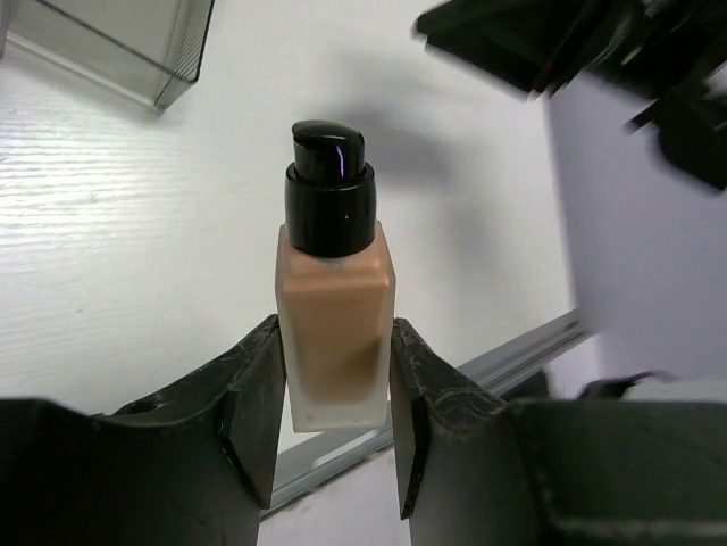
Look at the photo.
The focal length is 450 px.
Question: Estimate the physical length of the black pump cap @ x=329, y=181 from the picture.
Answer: close to 3.2 centimetres

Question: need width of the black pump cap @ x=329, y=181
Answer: Something like 2.2 centimetres.

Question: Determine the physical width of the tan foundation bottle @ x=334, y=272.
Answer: 3.1 centimetres

